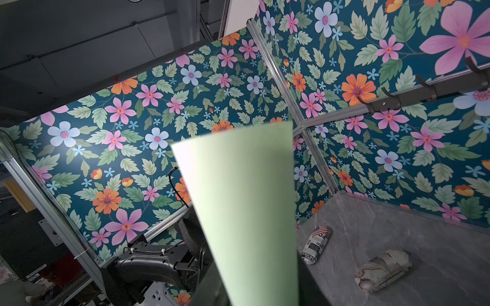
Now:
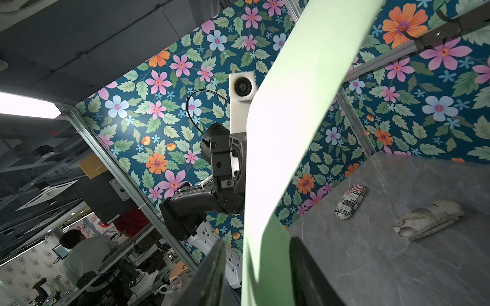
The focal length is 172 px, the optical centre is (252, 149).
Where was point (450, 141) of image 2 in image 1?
[397, 189]
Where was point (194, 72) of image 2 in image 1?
[163, 103]
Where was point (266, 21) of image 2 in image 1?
[241, 62]
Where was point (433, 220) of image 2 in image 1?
[387, 271]
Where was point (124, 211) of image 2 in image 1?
[54, 259]
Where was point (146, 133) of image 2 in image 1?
[98, 166]
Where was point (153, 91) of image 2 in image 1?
[113, 119]
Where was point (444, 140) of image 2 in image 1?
[393, 187]
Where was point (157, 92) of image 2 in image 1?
[117, 121]
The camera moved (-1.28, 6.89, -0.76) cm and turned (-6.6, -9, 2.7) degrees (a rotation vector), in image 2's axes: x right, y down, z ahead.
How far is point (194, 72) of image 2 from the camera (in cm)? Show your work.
Match in image 1: (163, 103)
Lens distortion: small, but non-square pixels can throw off triangulation
Depth by eye ≈ 76.5 cm
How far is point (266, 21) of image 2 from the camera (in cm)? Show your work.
Match in image 1: (241, 62)
Lens distortion: small, but non-square pixels can throw off triangulation
Depth by eye ≈ 79.4 cm
